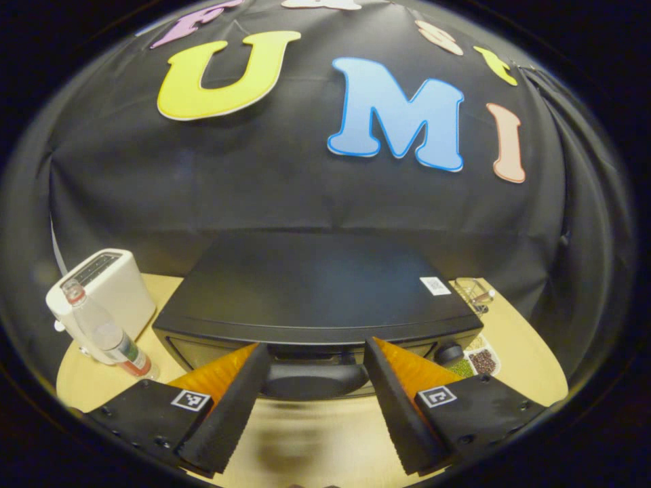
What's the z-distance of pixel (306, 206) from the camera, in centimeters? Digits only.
45.5

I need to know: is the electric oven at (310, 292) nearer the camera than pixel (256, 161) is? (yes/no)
yes

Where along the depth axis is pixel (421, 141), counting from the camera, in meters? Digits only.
0.413

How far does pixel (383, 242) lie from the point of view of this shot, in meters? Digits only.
0.353

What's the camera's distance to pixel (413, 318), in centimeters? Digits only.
18.1

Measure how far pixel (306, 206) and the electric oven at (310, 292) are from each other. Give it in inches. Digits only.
11.2

